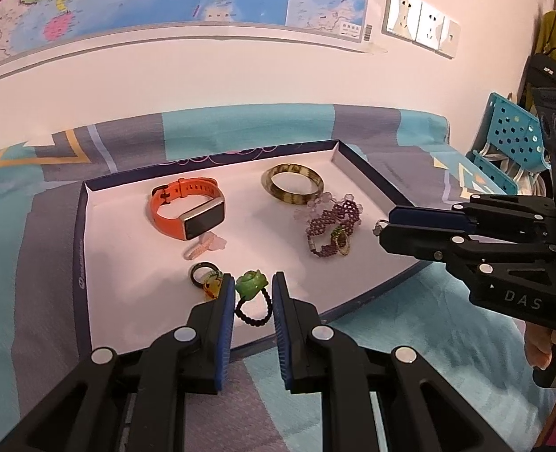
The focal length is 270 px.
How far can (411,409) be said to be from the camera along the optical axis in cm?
5.0

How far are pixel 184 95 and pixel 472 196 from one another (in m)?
0.32

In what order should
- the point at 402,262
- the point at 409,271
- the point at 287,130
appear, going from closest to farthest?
1. the point at 409,271
2. the point at 402,262
3. the point at 287,130

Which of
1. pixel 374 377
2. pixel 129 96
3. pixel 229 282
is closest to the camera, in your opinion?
pixel 374 377

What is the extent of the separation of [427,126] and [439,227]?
48.4 centimetres

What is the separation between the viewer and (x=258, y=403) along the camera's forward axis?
0.462 ft

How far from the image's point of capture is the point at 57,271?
16.7 cm

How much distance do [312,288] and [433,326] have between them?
0.11m

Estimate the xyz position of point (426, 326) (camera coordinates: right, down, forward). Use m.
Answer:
(0.125, 0.084, 0.194)

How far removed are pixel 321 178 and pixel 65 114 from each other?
0.32 metres

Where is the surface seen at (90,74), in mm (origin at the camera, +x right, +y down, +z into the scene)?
(-209, -171, 220)

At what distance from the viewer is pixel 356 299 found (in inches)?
6.81

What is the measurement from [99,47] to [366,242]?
350 mm

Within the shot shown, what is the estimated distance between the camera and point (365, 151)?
371 mm

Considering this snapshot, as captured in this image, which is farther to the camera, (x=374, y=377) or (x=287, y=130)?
(x=287, y=130)

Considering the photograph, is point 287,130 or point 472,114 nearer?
point 287,130

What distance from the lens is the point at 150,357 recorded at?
0.07m

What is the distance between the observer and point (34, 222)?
19.0 centimetres

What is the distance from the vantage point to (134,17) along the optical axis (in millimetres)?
200

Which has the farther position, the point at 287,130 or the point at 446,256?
the point at 287,130

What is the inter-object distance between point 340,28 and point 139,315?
0.42 meters

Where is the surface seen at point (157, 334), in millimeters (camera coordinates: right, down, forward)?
(-77, 73, 157)

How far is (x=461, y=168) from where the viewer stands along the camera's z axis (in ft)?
1.39
